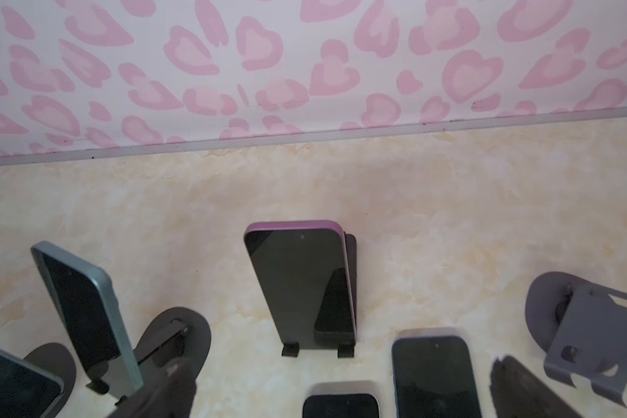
Query: What distance is the pink-edged phone seen at (300,286) from the robot's fingertips?
Result: About 15.2 cm.
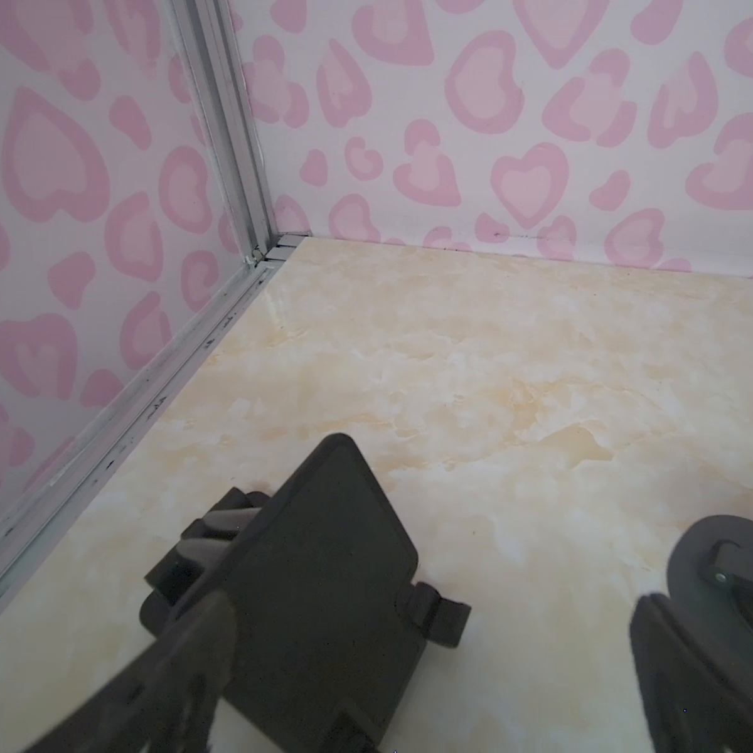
Query: What distance is the empty black phone stand seen at (314,573) from the robot's fingertips?
Result: About 4.8 cm.
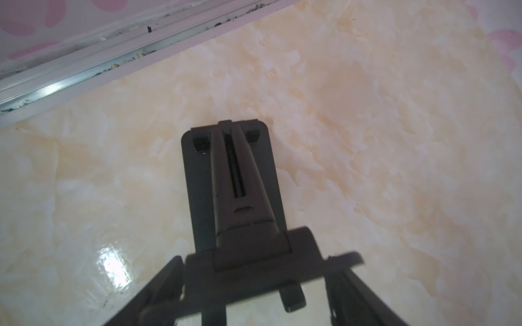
Query: What distance is the aluminium rail seen at (84,71) from the robot's fingertips?
Result: About 20.8 cm.
